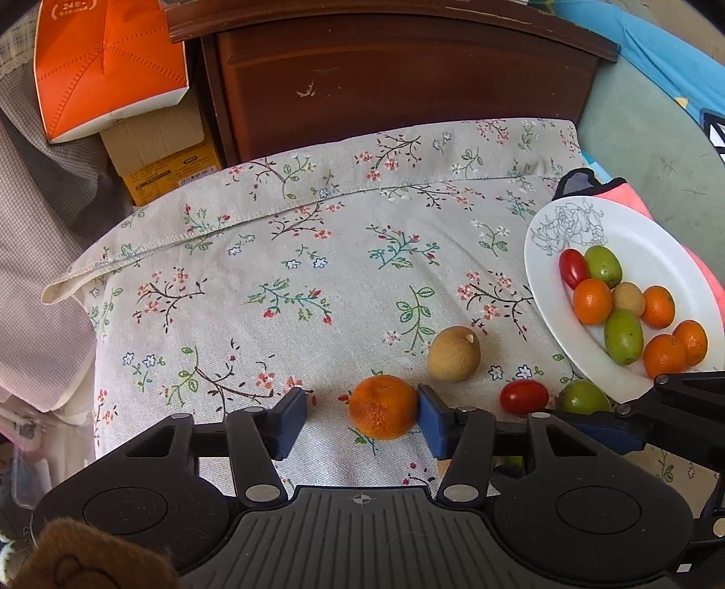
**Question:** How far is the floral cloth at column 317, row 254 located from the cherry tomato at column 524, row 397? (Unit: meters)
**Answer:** 0.156 meters

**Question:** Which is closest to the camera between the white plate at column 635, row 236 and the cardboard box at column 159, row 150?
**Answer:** The white plate

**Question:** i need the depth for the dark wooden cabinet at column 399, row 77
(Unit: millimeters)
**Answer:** 239 millimeters

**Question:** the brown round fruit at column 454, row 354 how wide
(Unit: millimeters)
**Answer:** 26 millimeters

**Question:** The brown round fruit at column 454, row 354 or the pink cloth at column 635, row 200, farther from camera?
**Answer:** The pink cloth

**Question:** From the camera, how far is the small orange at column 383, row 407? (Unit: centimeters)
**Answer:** 13.7 centimeters

